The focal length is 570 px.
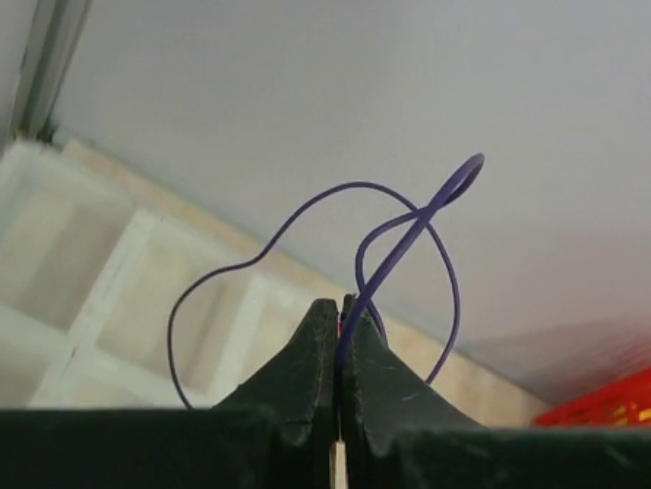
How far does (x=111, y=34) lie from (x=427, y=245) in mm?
380

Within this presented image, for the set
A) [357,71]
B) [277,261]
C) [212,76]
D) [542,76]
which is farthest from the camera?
[277,261]

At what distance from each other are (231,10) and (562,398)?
28.25 inches

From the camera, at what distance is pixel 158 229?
0.56m

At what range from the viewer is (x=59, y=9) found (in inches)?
18.26

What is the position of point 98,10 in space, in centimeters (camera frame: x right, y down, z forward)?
(-19.2, -19.7, 48.2)

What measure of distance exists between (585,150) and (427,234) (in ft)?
0.62

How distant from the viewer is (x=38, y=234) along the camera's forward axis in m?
0.53

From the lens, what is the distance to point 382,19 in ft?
1.43

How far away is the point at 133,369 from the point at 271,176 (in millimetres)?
244

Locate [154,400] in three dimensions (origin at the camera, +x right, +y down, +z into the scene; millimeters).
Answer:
(-135, 123, 454)

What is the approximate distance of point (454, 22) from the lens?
42.4cm

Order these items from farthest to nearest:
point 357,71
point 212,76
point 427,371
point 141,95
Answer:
point 427,371 → point 141,95 → point 212,76 → point 357,71

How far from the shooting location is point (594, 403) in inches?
27.85

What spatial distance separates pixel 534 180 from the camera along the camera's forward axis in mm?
530

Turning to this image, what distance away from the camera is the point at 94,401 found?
0.44 metres

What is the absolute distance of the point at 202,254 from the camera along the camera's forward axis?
580mm

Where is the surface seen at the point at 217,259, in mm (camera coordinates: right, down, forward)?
(-110, 15, 583)

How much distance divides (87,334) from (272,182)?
248 mm

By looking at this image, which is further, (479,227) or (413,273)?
(413,273)

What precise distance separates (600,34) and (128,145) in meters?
0.46

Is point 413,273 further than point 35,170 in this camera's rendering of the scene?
Yes
